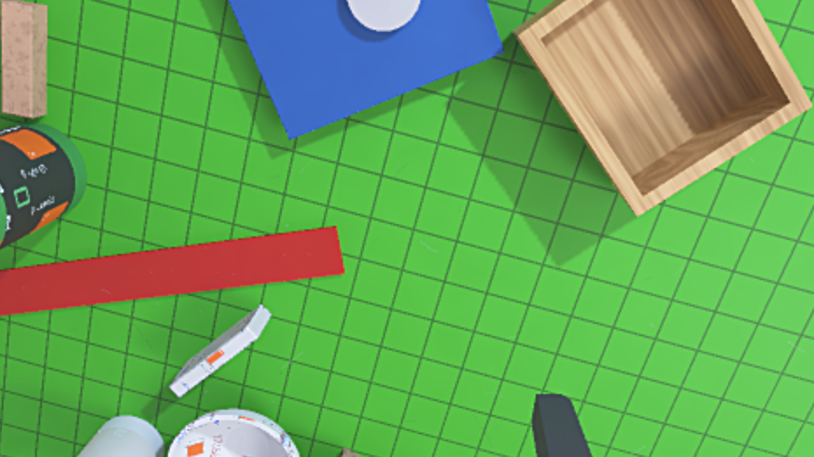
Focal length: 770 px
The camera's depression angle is 74 deg.
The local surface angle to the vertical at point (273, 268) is 90 deg.
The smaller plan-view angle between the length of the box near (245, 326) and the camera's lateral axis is 39 deg.
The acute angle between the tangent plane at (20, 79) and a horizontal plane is 0 deg.
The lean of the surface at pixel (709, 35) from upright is 90 deg.
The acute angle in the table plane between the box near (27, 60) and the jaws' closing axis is 80 deg.
